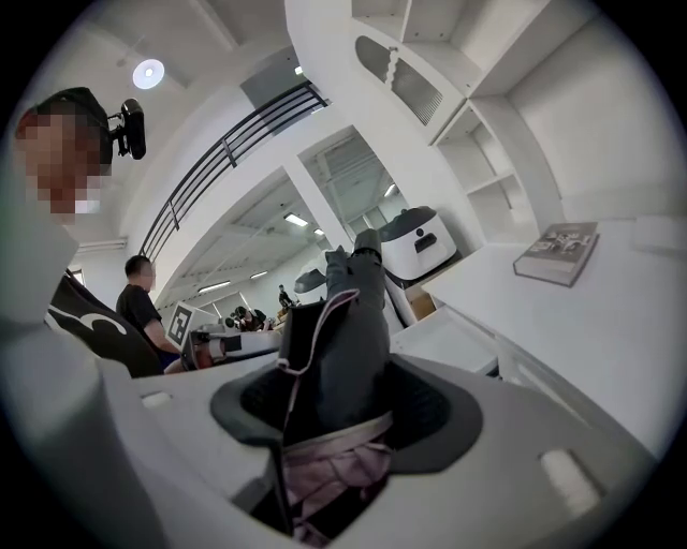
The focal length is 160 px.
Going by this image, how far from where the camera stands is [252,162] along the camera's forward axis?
5.527 feet

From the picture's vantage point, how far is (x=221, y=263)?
10.995 feet

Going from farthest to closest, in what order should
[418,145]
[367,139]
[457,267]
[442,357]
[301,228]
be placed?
[301,228], [367,139], [418,145], [457,267], [442,357]

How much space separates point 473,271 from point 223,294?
5343mm

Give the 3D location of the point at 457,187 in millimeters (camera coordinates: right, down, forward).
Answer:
(497, -379, 570)

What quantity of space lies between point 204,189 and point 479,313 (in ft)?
11.025

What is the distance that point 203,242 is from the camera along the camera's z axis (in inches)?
79.68

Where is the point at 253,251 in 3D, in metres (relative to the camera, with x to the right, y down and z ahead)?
(-2.311, -0.575, 3.836)

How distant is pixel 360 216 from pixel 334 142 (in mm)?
2455

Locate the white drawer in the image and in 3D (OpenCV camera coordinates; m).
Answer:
(456,338), at (0.440, 0.252, 0.531)

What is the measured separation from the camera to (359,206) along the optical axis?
4.125m

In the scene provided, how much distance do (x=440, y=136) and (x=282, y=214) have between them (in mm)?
3358

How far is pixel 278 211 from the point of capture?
3203mm

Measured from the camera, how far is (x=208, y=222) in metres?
1.835

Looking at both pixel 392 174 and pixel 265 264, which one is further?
pixel 265 264

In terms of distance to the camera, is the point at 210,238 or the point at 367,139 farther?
the point at 210,238

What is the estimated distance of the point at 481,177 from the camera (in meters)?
0.536

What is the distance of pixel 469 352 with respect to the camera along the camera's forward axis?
44.1cm

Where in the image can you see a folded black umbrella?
[345,323]
